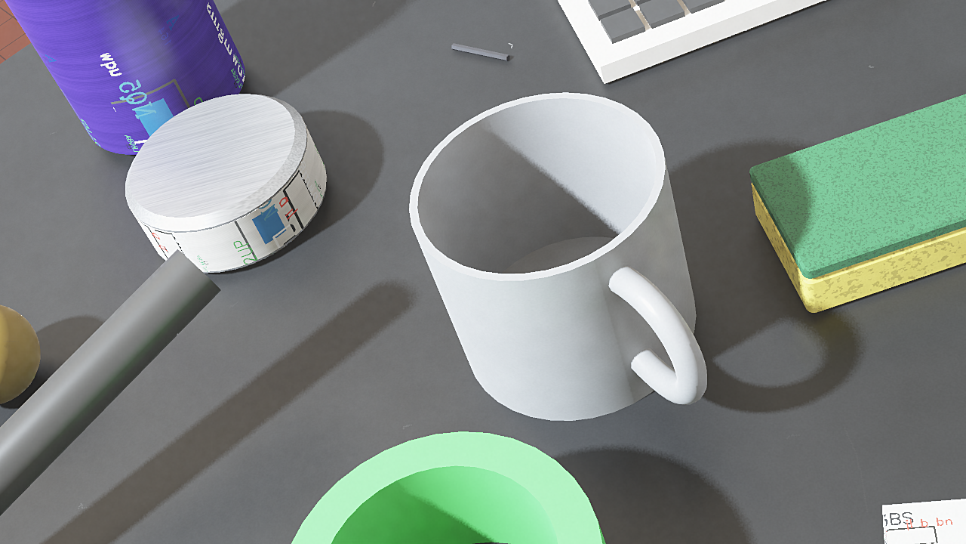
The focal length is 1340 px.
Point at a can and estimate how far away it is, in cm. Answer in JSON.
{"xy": [227, 181], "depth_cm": 57.2}
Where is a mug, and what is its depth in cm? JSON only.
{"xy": [547, 216], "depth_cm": 53.3}
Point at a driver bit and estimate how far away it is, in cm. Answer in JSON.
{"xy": [480, 52], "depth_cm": 64.1}
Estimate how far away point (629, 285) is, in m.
0.432
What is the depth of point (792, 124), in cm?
56.1
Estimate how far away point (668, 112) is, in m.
0.585
